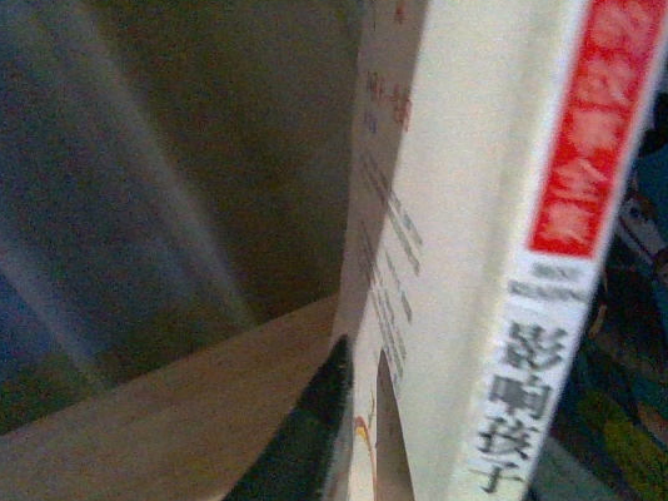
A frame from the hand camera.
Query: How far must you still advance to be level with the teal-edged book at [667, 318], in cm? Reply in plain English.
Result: Approx. 1.2 centimeters.
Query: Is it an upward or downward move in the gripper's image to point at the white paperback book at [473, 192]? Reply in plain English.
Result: Needs to go up.
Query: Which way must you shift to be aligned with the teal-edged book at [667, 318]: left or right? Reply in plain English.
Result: Confirmed: right.
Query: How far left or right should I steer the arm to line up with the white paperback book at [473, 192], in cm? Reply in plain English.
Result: Close to 0.6 centimeters right.
